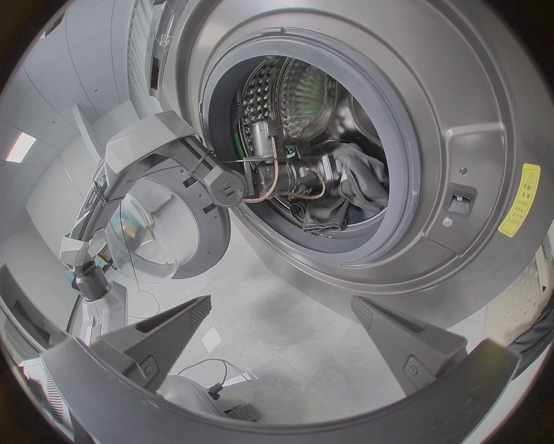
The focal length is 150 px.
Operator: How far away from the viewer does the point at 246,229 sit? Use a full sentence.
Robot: The estimated depth of the point at 246,229 from the camera is 427 millimeters.
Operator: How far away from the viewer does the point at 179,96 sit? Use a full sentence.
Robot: The estimated depth of the point at 179,96 from the camera is 183 millimeters.
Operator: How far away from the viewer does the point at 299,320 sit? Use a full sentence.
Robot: The estimated depth of the point at 299,320 from the camera is 456 millimeters.
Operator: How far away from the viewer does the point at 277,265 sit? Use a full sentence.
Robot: The estimated depth of the point at 277,265 from the camera is 485 millimeters.
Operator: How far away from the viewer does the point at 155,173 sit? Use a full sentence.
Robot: The estimated depth of the point at 155,173 from the camera is 266 millimeters.
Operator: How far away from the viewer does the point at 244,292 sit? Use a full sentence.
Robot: The estimated depth of the point at 244,292 from the camera is 625 millimeters.
